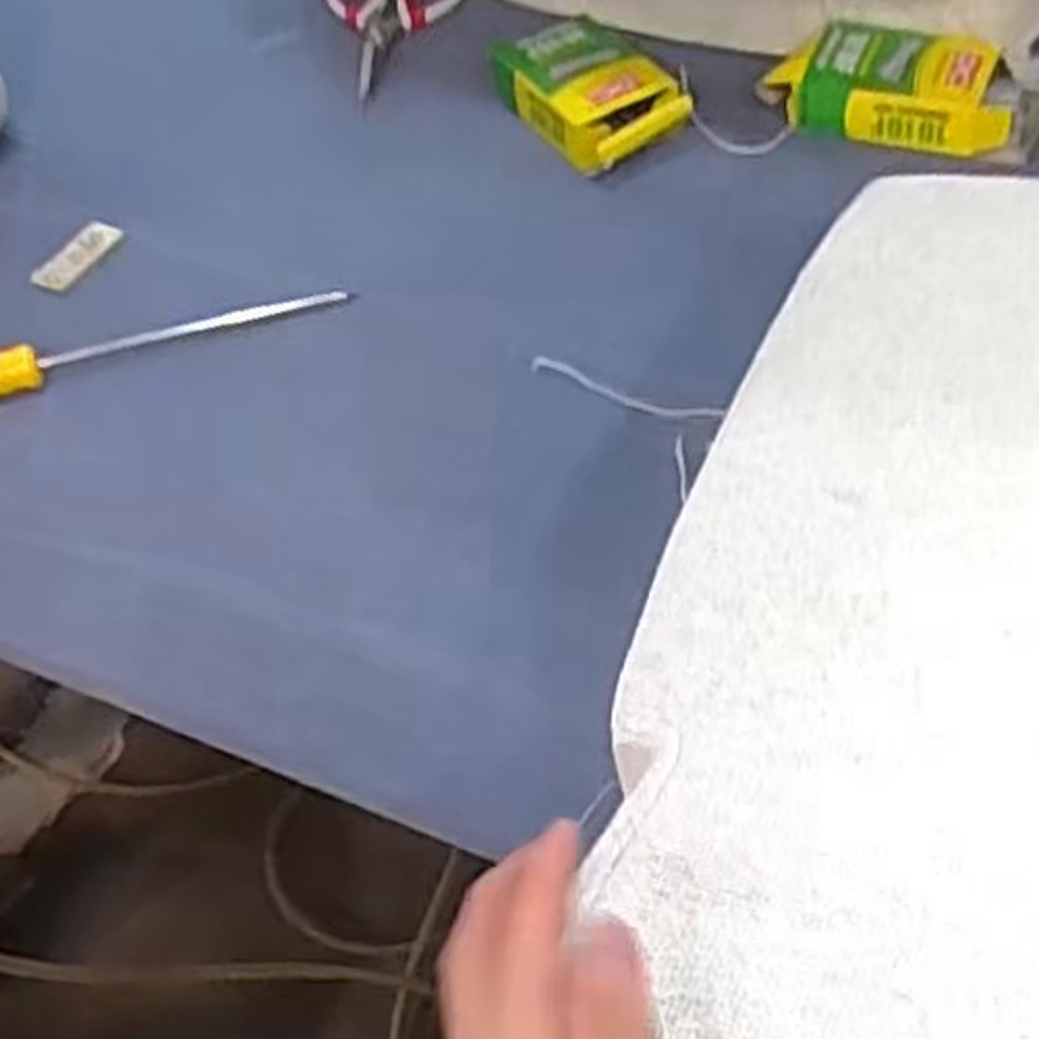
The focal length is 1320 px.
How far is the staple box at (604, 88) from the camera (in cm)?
83.9
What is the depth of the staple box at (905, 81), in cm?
81.7
